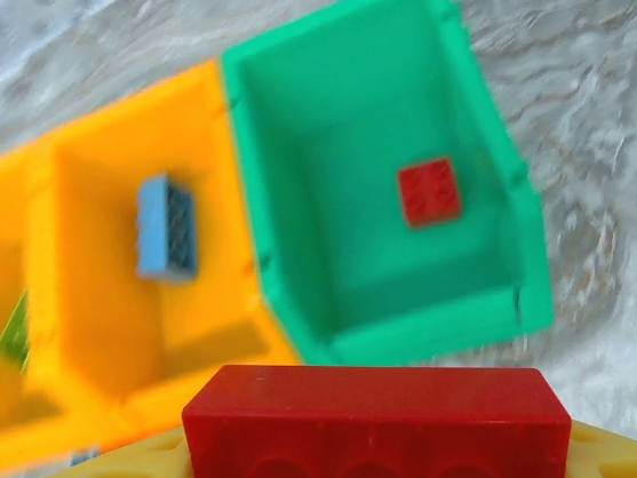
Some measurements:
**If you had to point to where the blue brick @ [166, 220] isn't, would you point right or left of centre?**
right

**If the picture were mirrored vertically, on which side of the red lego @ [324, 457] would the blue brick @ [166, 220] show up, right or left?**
left

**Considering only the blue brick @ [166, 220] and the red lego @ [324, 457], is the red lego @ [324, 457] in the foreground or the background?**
the foreground

